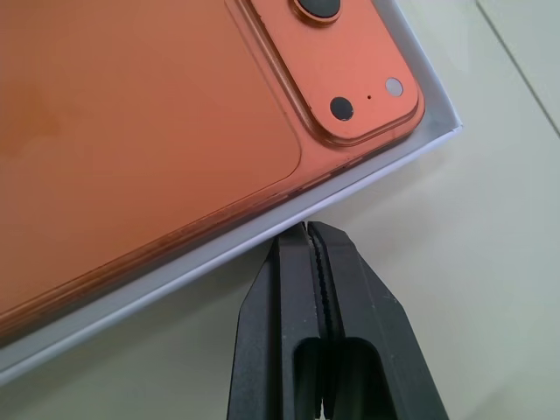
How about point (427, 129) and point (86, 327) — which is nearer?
point (86, 327)

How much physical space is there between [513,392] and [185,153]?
0.13 meters

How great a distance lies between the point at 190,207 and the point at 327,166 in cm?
3.7

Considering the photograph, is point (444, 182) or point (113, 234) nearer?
point (113, 234)

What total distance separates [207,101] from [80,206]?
3.8 centimetres

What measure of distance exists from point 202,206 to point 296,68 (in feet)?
0.14

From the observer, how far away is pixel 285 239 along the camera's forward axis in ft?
0.27

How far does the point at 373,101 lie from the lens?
0.315 ft

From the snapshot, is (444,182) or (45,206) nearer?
(45,206)

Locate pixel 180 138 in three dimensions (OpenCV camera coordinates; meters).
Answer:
(-0.023, -0.017, 0.082)

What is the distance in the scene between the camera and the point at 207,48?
8.8 centimetres

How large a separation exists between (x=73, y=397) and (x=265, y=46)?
9.9 cm

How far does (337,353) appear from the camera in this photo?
5.9 cm

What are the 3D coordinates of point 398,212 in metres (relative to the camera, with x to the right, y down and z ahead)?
(0.042, 0.001, 0.119)

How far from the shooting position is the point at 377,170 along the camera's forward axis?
9.8 cm

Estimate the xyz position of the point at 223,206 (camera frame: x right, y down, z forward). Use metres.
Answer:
(-0.012, -0.001, 0.081)

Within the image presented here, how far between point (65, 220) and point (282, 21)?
7.4cm

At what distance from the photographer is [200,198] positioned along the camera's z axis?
0.08 meters

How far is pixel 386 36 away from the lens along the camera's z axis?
102 millimetres

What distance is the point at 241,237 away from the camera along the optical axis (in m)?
0.08

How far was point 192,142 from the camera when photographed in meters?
0.08
